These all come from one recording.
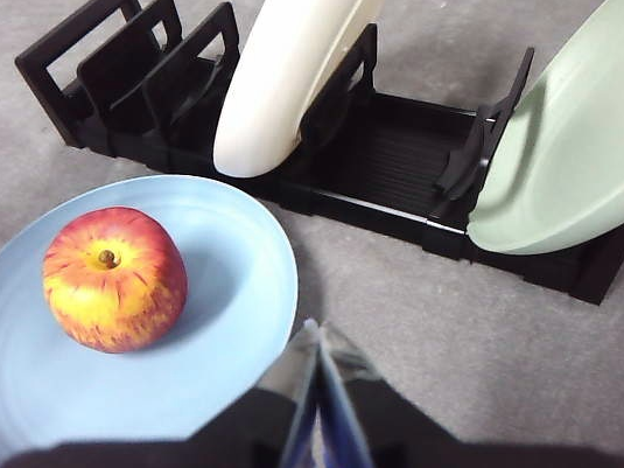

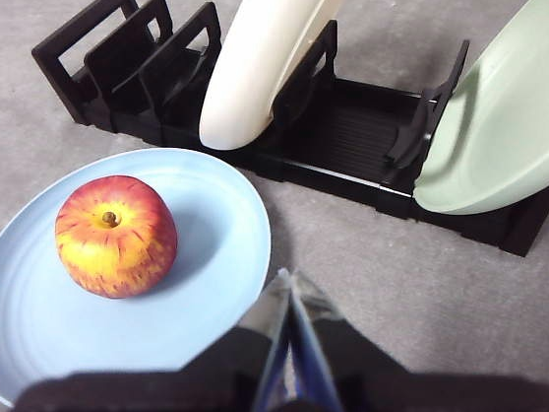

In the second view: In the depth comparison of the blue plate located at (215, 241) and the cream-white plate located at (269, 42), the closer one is the cream-white plate.
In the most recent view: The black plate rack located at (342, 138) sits 36.2 centimeters from the camera.
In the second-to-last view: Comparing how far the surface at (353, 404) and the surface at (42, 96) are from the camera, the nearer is the surface at (353, 404).
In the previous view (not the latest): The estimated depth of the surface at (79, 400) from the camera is 28.3 centimeters.
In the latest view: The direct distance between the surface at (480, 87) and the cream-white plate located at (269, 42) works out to 19.4 centimeters.
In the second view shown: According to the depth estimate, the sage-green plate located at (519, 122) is 27.0 centimeters from the camera.
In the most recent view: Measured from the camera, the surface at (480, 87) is 33.3 centimeters away.
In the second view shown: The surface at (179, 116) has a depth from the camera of 39.5 centimeters.
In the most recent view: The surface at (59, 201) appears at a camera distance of 34.3 centimeters.
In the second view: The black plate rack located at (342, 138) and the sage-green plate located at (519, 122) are 13.3 centimeters apart.
